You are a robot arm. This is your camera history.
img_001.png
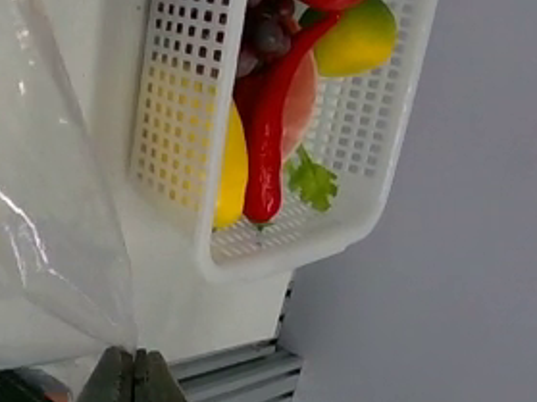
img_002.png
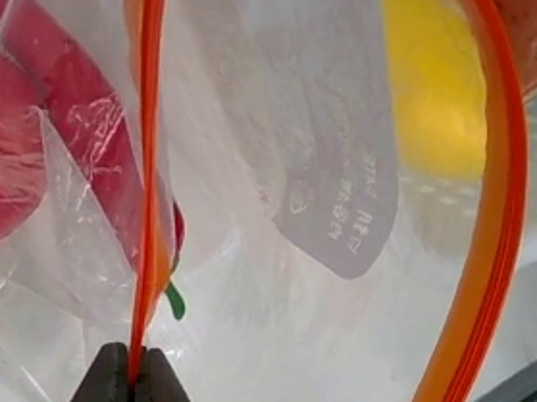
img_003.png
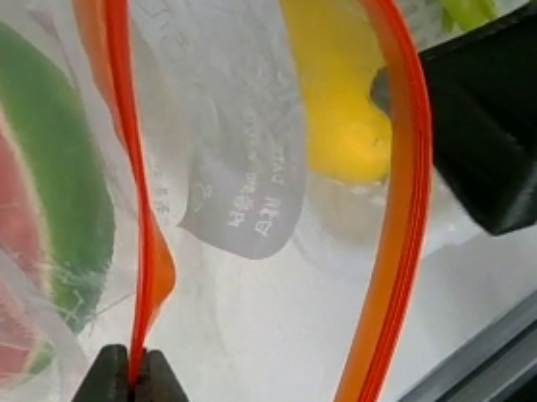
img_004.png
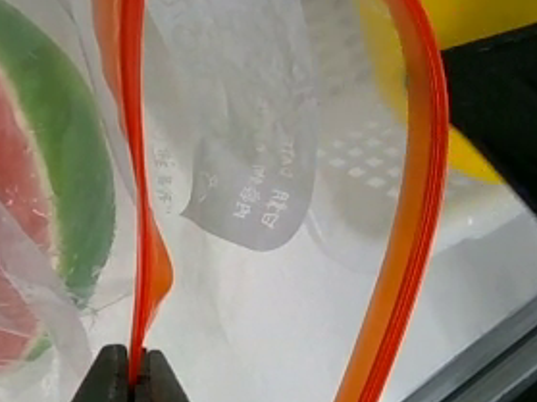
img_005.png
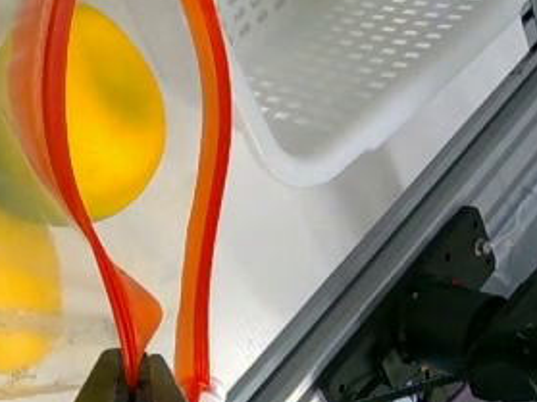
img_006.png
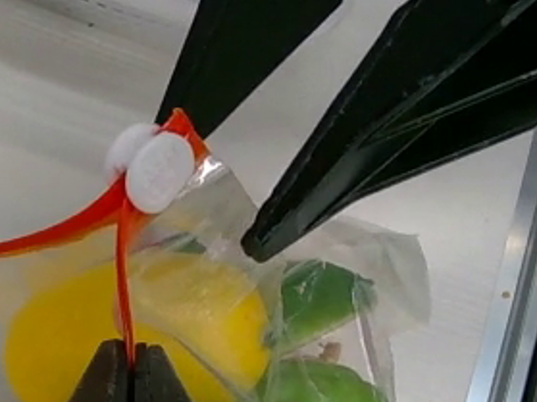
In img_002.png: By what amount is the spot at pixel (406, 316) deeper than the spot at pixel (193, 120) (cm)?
7.2 centimeters

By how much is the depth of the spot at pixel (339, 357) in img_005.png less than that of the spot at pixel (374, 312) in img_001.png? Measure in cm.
30.0 centimeters

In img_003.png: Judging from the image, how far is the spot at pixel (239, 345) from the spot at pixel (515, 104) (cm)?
21.7 centimeters

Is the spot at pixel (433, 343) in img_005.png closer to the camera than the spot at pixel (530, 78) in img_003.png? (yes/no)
no

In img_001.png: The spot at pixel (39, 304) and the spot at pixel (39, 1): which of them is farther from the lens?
the spot at pixel (39, 1)

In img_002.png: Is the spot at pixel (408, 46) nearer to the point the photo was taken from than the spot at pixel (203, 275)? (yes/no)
yes

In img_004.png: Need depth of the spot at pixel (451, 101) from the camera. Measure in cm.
25.6 centimeters

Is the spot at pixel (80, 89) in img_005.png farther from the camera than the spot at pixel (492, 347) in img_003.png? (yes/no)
no

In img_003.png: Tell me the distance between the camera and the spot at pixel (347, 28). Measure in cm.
32.3 centimeters

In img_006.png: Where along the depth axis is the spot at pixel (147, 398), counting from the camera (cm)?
10.9 centimeters

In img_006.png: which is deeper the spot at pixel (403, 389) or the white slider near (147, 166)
the spot at pixel (403, 389)

